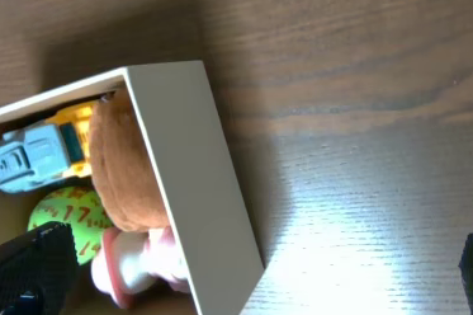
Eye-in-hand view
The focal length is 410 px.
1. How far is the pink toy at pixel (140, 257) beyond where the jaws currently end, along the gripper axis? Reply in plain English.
The pink toy at pixel (140, 257) is 17.8 cm ahead.
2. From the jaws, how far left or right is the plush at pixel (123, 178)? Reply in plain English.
It comes to 9.6 cm to the left.
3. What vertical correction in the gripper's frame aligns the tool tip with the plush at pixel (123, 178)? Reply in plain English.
For the arm to point straight at the plush at pixel (123, 178), its up/down shift in the tool frame is 8.6 cm down.
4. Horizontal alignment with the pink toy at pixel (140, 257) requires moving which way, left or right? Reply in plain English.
I'd say left.
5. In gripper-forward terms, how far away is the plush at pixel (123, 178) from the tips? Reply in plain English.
15.9 cm or so.
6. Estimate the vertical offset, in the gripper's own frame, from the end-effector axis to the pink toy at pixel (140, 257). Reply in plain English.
The TCP, moving up or down in the gripper's own frame to center on the pink toy at pixel (140, 257), needs to go 17.4 cm down.
